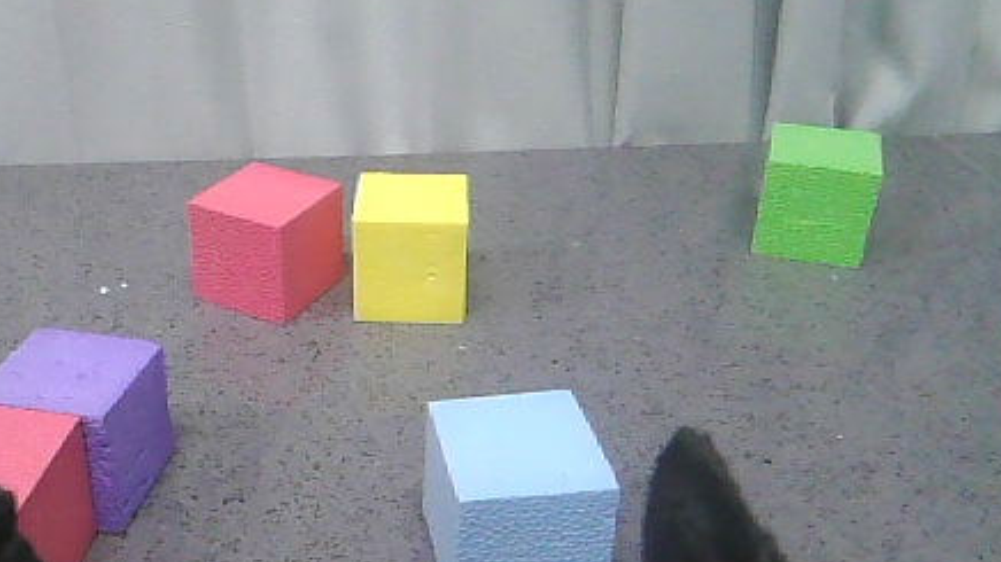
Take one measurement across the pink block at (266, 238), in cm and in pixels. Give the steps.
True size ~ 9.0 cm
Edges: (264, 163), (269, 317)
Apparent size = sqrt((269 - 264)**2 + (317 - 163)**2) = 154 px
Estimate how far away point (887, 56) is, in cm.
80.1
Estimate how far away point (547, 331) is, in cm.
59.9
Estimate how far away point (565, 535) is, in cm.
40.9
